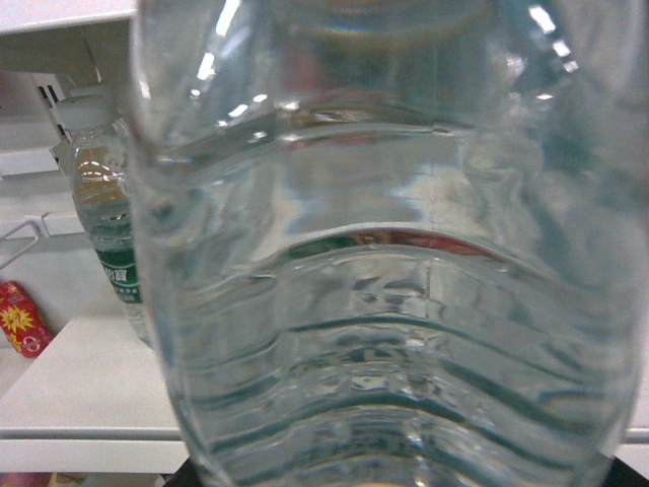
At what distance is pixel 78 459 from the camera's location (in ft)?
1.068

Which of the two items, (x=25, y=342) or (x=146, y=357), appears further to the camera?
(x=25, y=342)

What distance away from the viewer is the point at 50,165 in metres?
0.543

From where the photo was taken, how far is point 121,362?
38.3 cm

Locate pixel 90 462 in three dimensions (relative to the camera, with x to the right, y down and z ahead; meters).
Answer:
(-0.195, 0.169, 0.325)

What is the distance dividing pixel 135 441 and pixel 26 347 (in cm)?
58.1

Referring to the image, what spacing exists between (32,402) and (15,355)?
0.529 metres

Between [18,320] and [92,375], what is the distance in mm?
481

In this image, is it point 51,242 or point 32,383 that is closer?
point 32,383

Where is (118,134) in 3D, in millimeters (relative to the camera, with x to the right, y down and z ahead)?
(-160, -87, 299)

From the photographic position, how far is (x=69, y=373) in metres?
0.378

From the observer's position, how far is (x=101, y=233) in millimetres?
318

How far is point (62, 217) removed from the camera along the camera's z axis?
587 mm

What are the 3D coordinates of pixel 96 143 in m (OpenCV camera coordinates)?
(-0.173, -0.080, 0.296)

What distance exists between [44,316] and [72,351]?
0.425m

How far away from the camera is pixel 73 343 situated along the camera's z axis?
413 millimetres

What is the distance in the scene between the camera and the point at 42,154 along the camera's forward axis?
534 millimetres

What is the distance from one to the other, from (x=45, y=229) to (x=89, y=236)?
35.3 centimetres

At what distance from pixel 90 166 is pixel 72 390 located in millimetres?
203

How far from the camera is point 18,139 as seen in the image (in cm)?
54.9

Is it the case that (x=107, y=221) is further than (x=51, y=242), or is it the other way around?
(x=51, y=242)
